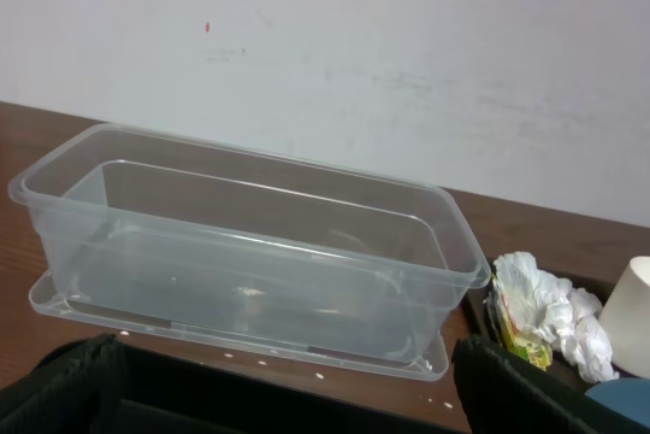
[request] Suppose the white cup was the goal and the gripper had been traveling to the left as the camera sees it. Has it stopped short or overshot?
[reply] overshot
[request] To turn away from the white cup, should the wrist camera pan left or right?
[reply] left
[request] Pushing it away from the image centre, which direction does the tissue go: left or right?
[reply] right
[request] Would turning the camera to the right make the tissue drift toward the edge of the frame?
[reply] no
